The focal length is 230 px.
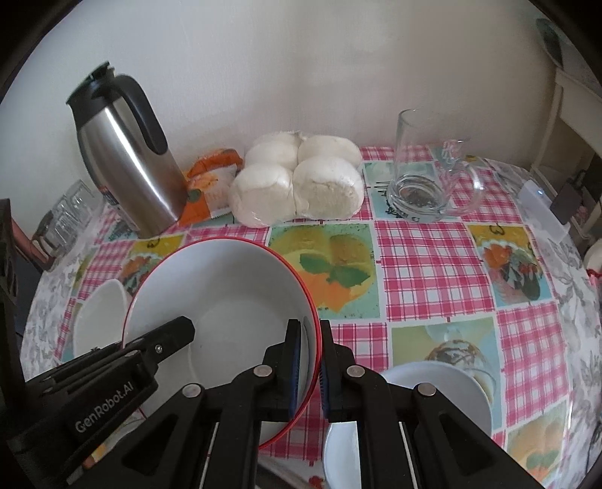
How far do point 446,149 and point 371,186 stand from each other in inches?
5.32

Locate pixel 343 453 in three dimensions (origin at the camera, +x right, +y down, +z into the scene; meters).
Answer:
(0.025, 0.120, 0.110)

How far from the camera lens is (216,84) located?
284 millimetres

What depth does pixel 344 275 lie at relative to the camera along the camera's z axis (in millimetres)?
223

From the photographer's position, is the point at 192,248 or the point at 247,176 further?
the point at 247,176

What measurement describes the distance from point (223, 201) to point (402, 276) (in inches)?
9.02

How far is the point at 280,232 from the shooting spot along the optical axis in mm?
264

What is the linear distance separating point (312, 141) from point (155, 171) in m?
0.216

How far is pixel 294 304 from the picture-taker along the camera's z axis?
0.121 m

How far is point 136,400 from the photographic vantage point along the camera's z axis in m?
0.058

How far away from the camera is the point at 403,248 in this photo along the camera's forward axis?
0.231 metres

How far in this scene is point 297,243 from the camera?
251 millimetres

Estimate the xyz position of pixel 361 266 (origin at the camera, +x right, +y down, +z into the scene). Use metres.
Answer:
(0.056, 0.001, 0.226)

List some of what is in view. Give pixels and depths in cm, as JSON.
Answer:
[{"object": "worktop", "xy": [421, 259], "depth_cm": 22.0}]

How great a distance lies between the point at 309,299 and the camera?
0.332 ft

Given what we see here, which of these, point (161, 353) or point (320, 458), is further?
point (320, 458)

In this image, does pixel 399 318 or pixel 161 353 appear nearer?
pixel 161 353

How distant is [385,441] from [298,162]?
0.252 meters
